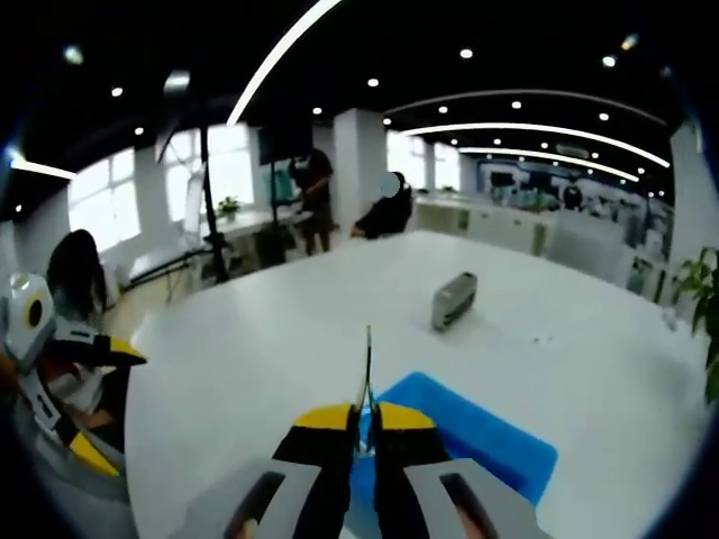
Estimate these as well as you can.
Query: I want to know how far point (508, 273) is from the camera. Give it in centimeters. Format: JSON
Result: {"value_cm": 58.8}
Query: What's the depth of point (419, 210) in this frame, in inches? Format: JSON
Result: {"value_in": 130.0}
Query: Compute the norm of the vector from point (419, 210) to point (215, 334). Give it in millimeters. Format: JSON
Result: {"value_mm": 3349}
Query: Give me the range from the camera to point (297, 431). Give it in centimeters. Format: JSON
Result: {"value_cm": 6.9}
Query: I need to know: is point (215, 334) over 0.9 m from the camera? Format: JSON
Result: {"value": false}
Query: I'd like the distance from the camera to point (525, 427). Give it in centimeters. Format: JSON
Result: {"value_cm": 18.2}
